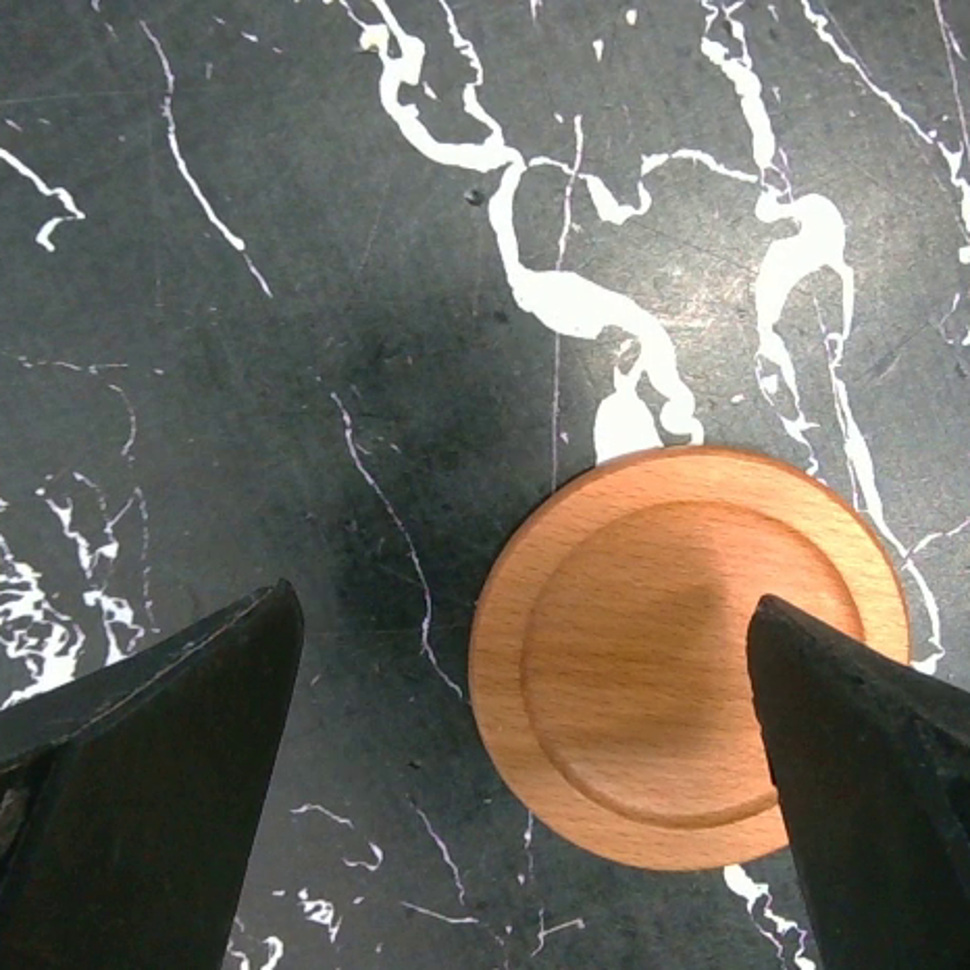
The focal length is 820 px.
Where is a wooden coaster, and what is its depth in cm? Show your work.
Location: (690, 656)
Edge pixels: (555, 832), (794, 468)
Size in the image = sqrt((794 - 555)**2 + (832 - 468)**2) = 435 px
Actual size ~ 8.9 cm
Depth = focal length * actual size / size in the image = 820 * 8.9 / 435 = 16.8 cm
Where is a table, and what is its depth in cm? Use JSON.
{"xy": [190, 313], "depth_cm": 16.0}
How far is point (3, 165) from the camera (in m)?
0.15
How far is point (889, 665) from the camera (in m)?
0.10
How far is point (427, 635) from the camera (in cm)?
17.1
